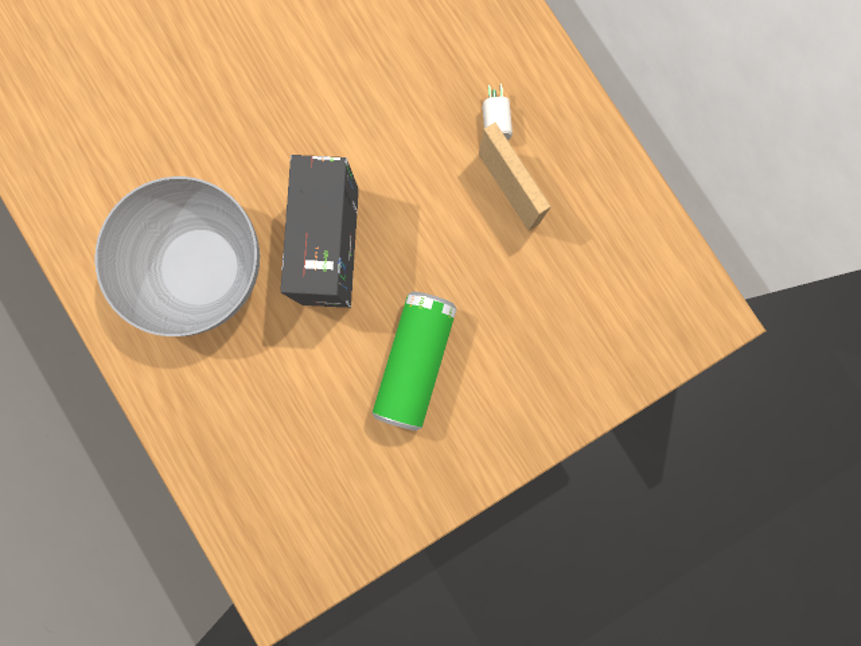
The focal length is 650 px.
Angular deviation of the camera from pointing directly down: 5 deg
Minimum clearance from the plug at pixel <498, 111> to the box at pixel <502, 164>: 0.2 in
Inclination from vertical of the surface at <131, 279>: 35 deg
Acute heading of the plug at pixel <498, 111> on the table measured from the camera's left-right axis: 85 deg
